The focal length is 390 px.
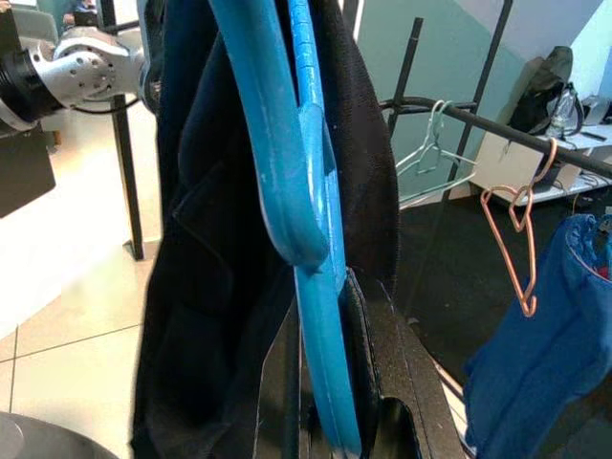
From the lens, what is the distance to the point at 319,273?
6.3 centimetres

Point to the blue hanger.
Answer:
(308, 240)

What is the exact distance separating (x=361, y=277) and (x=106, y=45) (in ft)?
1.15

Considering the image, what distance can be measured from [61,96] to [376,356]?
380 mm

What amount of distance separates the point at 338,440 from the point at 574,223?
2.062 feet

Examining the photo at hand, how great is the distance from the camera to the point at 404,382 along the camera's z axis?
0.07 meters

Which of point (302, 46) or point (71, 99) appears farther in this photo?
point (71, 99)

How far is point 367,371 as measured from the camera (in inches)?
2.66

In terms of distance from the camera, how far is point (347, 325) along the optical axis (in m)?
0.08

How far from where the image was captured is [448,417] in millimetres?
63

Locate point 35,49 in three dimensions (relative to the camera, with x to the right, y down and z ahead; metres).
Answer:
(-0.228, -0.150, 0.331)

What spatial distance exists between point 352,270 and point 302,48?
5.1cm

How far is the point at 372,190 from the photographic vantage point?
0.12 meters

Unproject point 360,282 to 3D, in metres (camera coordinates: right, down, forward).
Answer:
(0.013, 0.013, 0.087)

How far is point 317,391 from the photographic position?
0.213ft

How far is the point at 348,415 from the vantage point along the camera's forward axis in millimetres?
65

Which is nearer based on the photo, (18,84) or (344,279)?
(344,279)

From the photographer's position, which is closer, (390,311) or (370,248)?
(390,311)
